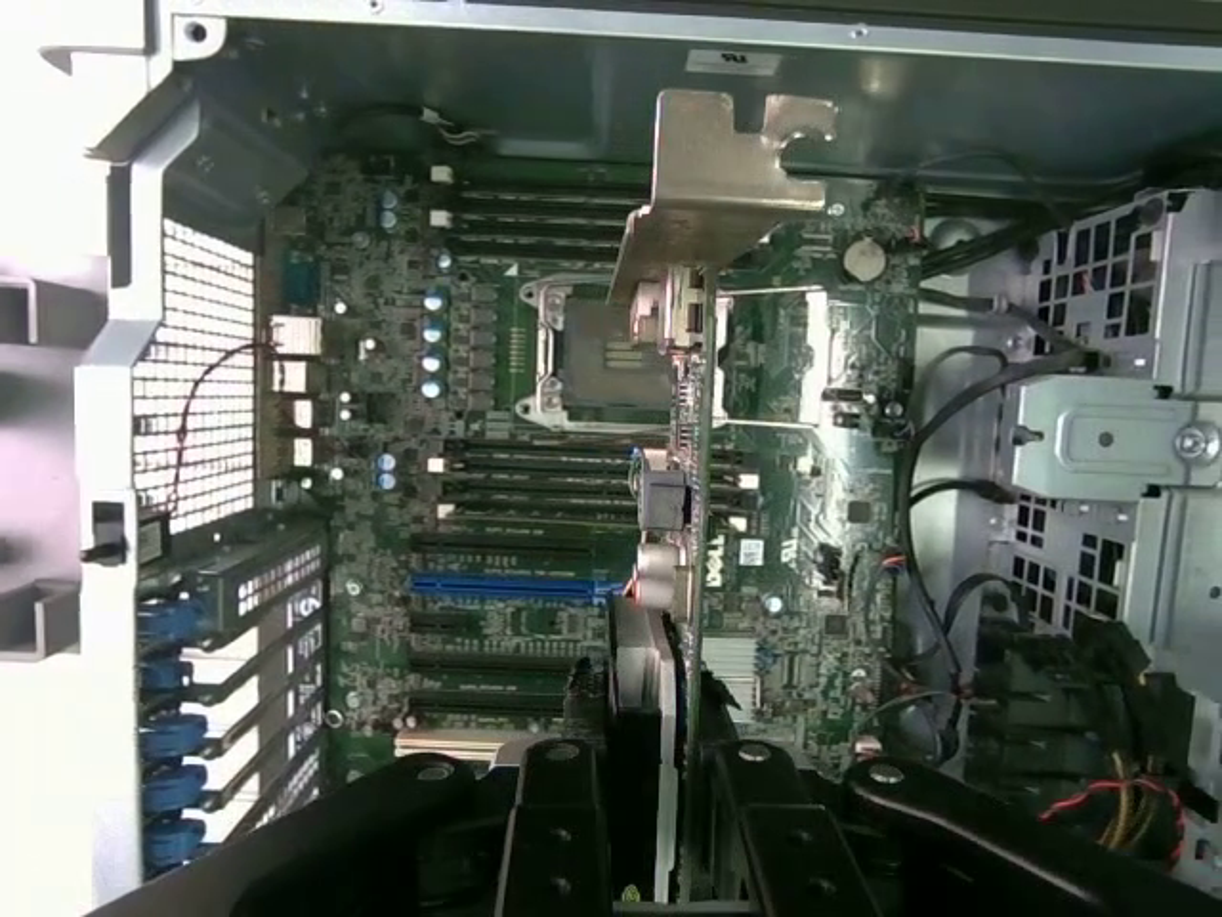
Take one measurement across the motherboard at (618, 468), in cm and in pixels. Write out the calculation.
Physical size ≈ 28.9 cm
Endpoints: (294, 468), (890, 468)
Size in pixels = 890 - 294 = 596 px
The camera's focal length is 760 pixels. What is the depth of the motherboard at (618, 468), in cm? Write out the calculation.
Depth = focal length · physical size / size in pixels = 760 · 28.9 / 596 = 36.9 cm
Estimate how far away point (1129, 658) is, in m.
0.290
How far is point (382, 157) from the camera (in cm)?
35.3
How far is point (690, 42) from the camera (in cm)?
21.4
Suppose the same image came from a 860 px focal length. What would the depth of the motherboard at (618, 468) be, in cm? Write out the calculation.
Depth = focal length · physical size / size in pixels = 860 · 28.9 / 596 = 41.7 cm
